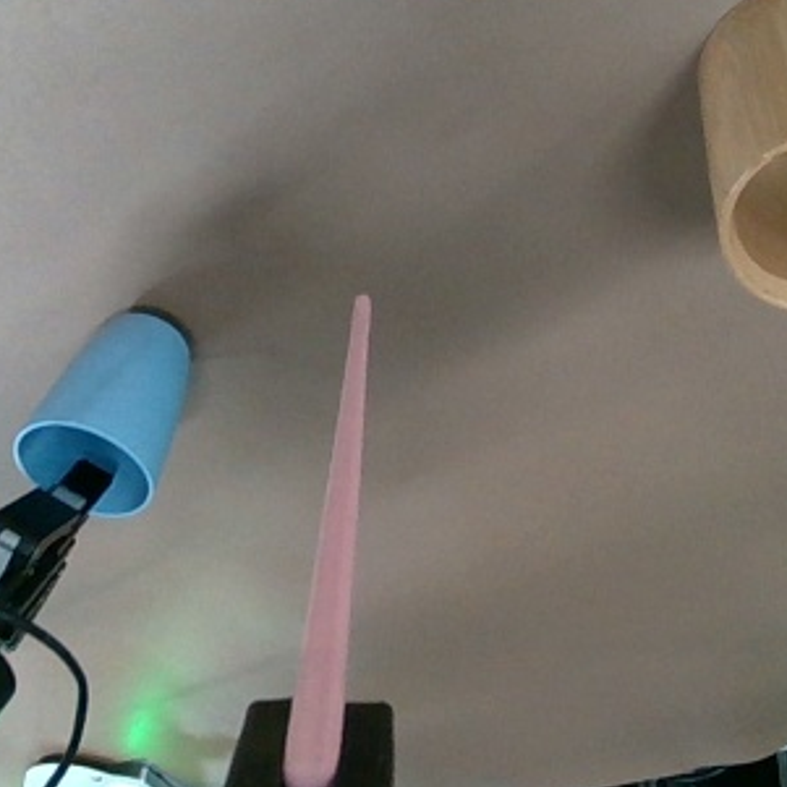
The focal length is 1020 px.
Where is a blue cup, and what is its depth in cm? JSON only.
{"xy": [108, 419], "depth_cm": 52.1}
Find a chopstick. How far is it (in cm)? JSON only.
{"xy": [330, 537], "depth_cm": 19.2}
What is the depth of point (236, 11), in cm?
47.3
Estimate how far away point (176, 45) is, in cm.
49.0
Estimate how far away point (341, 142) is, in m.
0.513
